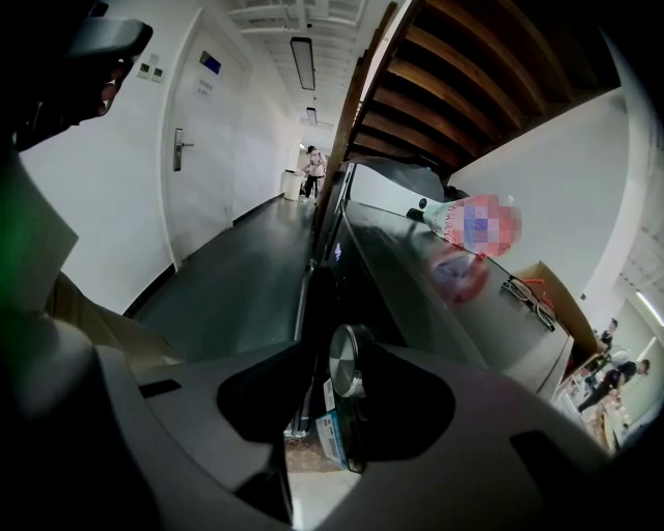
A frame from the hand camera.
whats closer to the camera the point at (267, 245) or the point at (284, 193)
point at (267, 245)
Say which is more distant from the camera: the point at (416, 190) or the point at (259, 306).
point at (259, 306)
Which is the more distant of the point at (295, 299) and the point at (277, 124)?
point at (277, 124)
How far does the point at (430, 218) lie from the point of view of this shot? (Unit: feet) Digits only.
1.5
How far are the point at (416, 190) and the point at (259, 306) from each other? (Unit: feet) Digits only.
4.0
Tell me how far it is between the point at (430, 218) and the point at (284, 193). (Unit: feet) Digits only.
16.4
